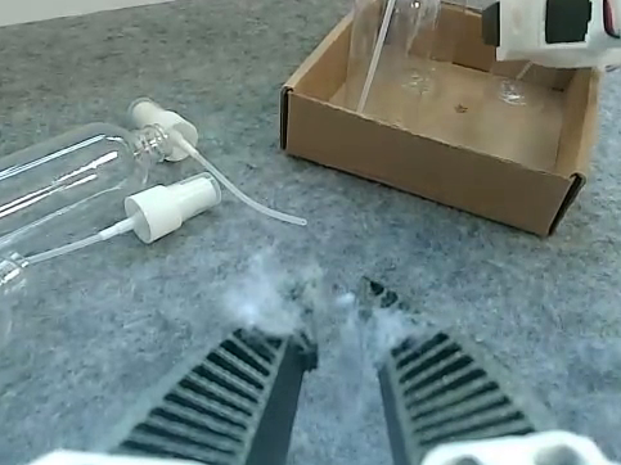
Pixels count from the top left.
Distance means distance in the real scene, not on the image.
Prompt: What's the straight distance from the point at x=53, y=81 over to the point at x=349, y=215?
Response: ~212 millimeters.

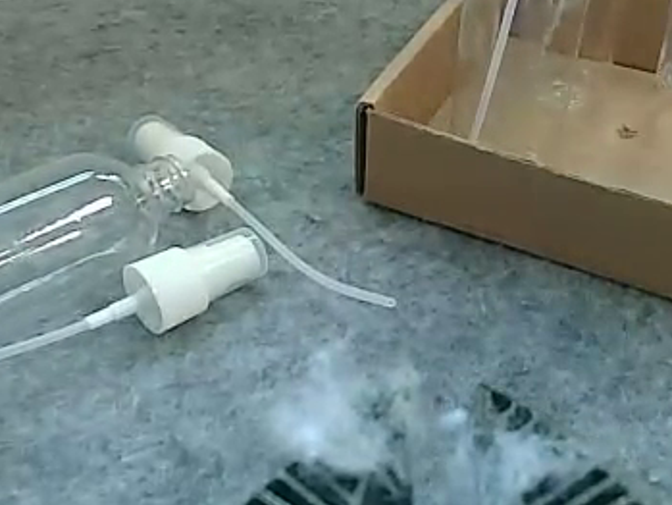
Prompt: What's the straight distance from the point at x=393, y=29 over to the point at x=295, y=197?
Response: ~139 millimeters.

